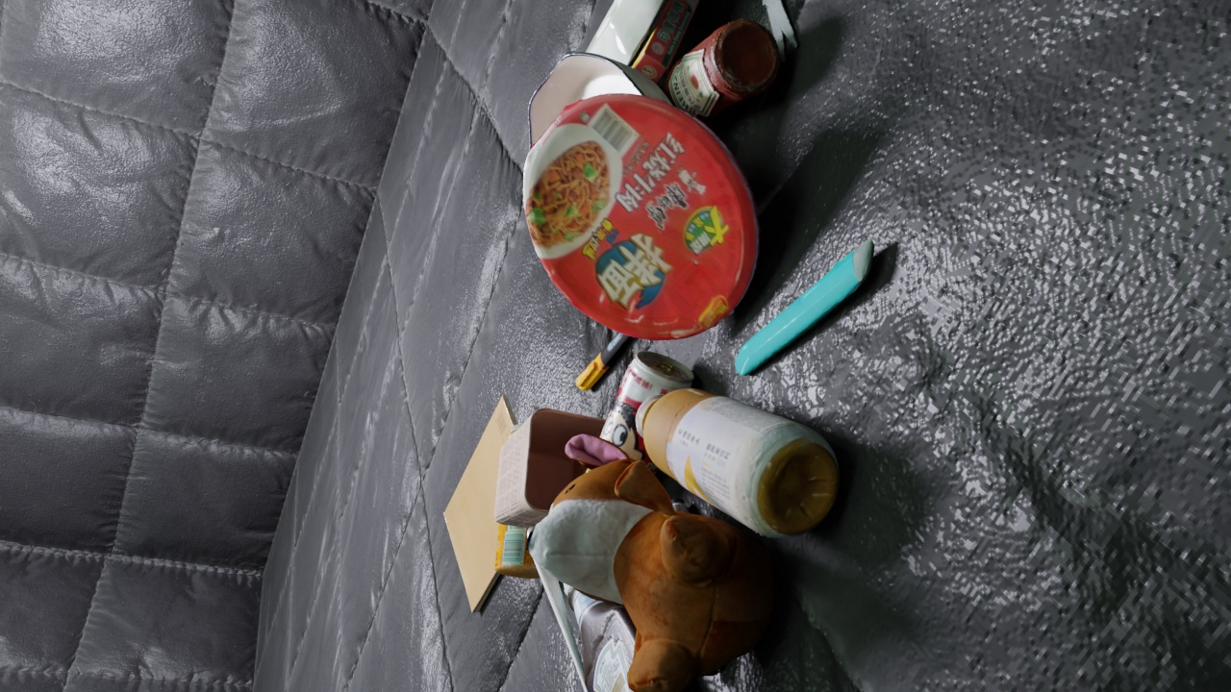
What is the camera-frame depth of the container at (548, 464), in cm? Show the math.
Edges: (562, 411), (513, 525)
True size parallel to the image plane ≈ 11.2 cm
Apparent size = √((562 − 513)² + (525 − 411)²) = 124 px
Focal length ≈ 880 px
Depth = focal length × true size / apparent size = 880 × 11.2 / 124 = 79.5 cm
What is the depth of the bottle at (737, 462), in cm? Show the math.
Edges: (644, 402), (828, 513)
True size parallel to the image plane ≈ 14.0 cm
Apparent size = √((828 − 644)² + (513 − 402)²) = 215 px
Depth = focal length × true size / apparent size = 880 × 14.0 / 215 = 57.3 cm
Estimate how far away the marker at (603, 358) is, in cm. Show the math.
Edges: (627, 335), (578, 389)
True size parallel to the image plane ≈ 6.8 cm
Apparent size = √((627 − 578)² + (389 − 335)²) = 73 px
Depth = focal length × true size / apparent size = 880 × 6.8 / 73 = 82.0 cm
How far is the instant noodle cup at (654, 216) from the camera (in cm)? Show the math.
Edges: (640, 95), (640, 338)
True size parallel to the image plane ≈ 18.4 cm
Apparent size = 338 − 95 = 243 px
Depth = focal length × true size / apparent size = 880 × 18.4 / 243 = 66.6 cm
